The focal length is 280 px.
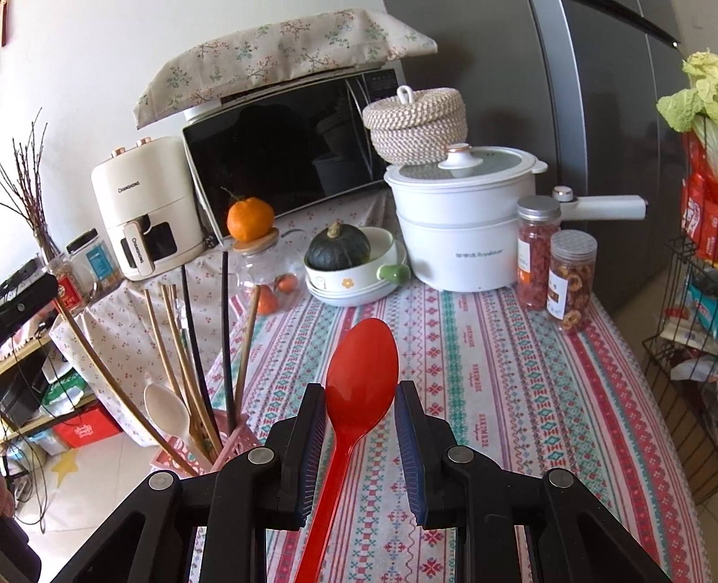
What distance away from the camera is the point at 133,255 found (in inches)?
22.08

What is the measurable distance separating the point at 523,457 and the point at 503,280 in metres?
0.271

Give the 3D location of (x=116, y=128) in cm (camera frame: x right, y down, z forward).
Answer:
(-70.0, -49.6, 65.8)

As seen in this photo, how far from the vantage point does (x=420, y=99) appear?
465mm

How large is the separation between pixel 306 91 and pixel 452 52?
1.288 feet

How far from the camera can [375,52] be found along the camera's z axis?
526 mm

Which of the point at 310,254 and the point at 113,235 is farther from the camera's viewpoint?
the point at 113,235

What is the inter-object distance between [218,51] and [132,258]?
0.477 m

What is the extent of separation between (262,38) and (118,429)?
1.137 meters

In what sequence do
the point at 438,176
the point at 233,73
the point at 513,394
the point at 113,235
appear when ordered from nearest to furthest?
the point at 513,394, the point at 438,176, the point at 233,73, the point at 113,235

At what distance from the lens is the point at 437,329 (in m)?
0.443

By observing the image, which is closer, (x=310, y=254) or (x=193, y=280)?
(x=310, y=254)

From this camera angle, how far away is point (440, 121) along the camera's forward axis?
43.2cm

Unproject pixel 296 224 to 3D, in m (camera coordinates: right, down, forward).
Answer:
(-0.137, -0.164, 0.686)

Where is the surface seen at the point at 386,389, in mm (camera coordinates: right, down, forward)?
(10, 33, 121)

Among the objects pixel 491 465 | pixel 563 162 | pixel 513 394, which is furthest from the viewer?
pixel 563 162

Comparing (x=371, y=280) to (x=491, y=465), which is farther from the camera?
(x=371, y=280)

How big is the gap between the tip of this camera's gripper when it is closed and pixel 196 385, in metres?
0.203

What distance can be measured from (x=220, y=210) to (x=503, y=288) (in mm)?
538

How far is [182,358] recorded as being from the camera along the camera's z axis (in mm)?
260

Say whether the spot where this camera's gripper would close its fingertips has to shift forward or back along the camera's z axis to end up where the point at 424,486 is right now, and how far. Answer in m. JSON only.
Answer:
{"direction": "back", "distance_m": 0.060}

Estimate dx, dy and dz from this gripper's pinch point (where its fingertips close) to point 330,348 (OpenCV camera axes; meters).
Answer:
(-0.044, 0.030, 0.335)

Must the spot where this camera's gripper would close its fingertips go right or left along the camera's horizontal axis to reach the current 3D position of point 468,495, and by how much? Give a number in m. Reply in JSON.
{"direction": "right", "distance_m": 0.023}

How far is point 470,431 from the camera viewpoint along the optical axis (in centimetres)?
30.4

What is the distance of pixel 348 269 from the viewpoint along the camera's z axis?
1.587 feet

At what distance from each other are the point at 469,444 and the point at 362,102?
0.634 m

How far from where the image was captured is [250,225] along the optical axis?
0.517 metres
